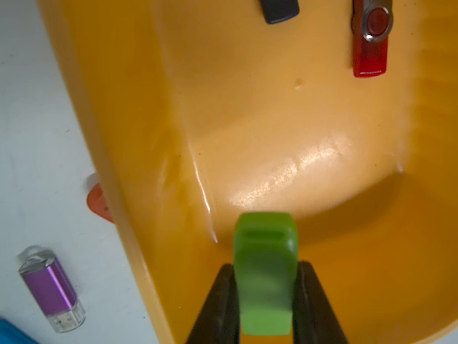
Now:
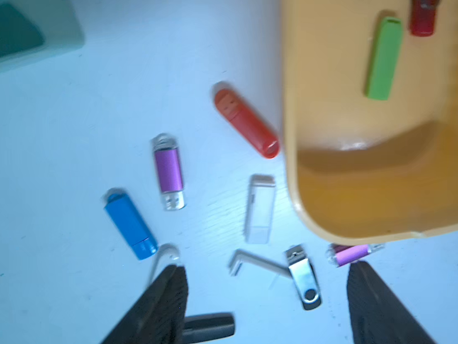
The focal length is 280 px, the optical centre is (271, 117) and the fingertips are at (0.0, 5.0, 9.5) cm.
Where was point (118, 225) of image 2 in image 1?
out of view
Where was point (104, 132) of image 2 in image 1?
out of view
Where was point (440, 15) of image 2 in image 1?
[393, 45]
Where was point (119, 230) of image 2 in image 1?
out of view
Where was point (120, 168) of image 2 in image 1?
out of view
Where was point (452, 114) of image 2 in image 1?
[421, 166]
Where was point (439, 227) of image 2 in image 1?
out of view
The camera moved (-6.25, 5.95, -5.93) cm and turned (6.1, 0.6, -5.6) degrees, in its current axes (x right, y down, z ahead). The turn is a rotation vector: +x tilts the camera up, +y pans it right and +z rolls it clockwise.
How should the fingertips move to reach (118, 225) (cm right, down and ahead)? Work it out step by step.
Match in image 1: out of view, so can't triangulate
Depth ≈ 21.0 cm
Right of the camera ≈ -11.5 cm
Down from the camera ≈ 7.6 cm
From the fingertips = (right, down, depth) - fingertips = (-11.5, 7.6, 21.0) - (0.0, 5.0, 9.5) = (-11.5, 2.6, 11.5) cm
Between the fingers? no
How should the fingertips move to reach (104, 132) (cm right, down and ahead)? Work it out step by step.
Match in image 1: out of view, so can't triangulate
Depth ≈ 20.0 cm
Right of the camera = (x - centre x) * depth / focal length = (104 - 271) * 20.0 / 280 = -11.9 cm
Down from the camera = (y - centre y) * depth / focal length = (132 - 117) * 20.0 / 280 = 1.1 cm
From the fingertips = (right, down, depth) - fingertips = (-11.9, 1.1, 20.0) - (0.0, 5.0, 9.5) = (-11.9, -3.9, 10.5) cm
Between the fingers? no
